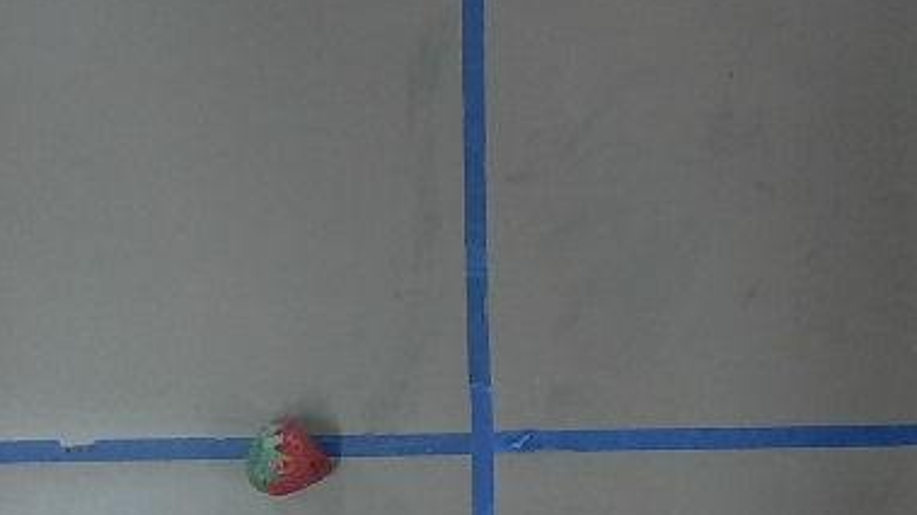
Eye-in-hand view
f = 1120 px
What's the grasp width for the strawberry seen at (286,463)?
approx. 31 millimeters
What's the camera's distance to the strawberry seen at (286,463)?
approx. 482 millimeters
